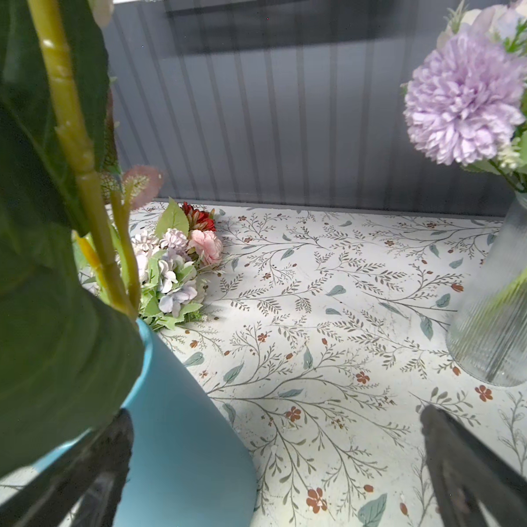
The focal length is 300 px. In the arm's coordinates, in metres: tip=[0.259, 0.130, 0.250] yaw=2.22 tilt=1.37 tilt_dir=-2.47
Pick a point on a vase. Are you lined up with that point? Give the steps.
Vase: at (522, 288)
Where the gripper would land, going straight down: below the image
Gap right in the image ~ 0.208 m
Gap up in the image ~ 0.145 m
Image right, in the arm's axes = (cos(yaw), sin(yaw)) = (cos(2.22), sin(2.22)) = (-0.605, 0.797)
Image up, in the arm's axes = (-sin(yaw), cos(yaw)) = (-0.797, -0.605)
Move = gap right * image right + gap up * image up = 0.208 * (-0.605, 0.797) + 0.145 * (-0.797, -0.605) = (-0.241, 0.078) m
Target = tip + move = (0.259, 0.130) + (-0.241, 0.078) = (0.018, 0.208) m
Length of the move = sqrt((-0.241)**2 + 0.078**2) = 0.253 m
Lined up (within 0.02 m)? 0.253 >= 0.02, so no
